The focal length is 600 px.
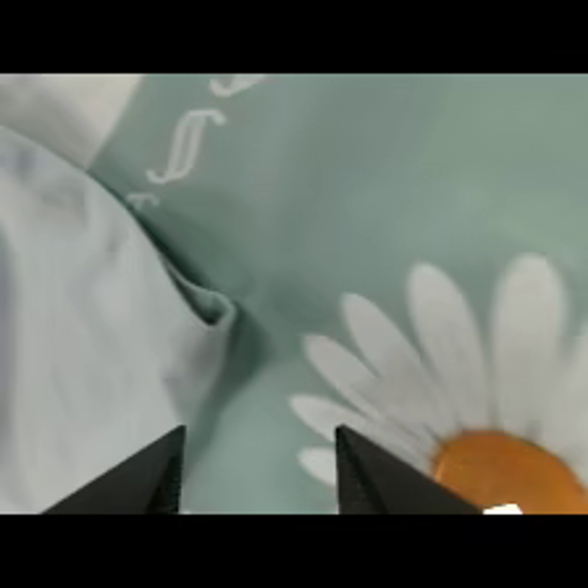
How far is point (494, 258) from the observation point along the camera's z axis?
135 mm

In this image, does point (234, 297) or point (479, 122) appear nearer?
point (479, 122)

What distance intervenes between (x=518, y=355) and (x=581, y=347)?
1.3 cm

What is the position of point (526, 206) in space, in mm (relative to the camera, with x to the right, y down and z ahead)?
(57, -25, 126)

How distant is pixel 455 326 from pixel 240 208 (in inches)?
2.54

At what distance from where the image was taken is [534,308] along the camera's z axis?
135 millimetres

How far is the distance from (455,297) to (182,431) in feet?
0.306

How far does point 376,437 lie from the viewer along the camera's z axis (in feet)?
0.583

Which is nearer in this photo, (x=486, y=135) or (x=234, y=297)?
(x=486, y=135)

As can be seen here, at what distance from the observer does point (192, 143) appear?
16.5cm

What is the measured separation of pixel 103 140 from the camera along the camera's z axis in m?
0.185

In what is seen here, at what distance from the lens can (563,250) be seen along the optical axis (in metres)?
0.126

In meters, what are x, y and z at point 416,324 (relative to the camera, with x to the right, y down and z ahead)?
(0.041, -0.001, 0.152)

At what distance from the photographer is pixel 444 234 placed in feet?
0.454

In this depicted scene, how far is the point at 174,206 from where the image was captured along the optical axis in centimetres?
18.0

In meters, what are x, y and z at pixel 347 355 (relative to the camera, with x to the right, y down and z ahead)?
(0.025, 0.008, 0.166)

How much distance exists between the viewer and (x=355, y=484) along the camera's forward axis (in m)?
0.170

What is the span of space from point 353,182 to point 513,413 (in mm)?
69

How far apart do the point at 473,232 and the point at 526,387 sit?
40 mm

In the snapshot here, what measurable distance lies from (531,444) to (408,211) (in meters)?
0.067
